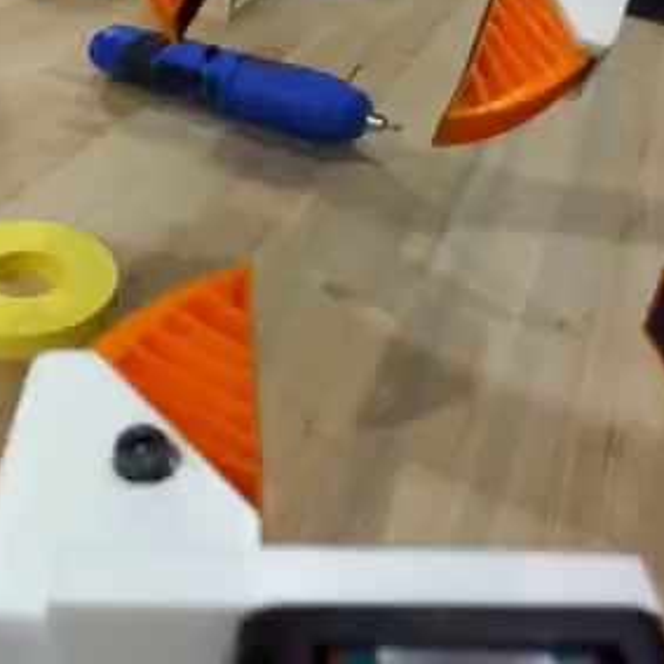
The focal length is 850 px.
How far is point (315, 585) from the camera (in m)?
0.102
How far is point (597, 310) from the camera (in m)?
0.470
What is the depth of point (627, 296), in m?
0.483
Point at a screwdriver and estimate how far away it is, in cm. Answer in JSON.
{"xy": [228, 83], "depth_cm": 58.2}
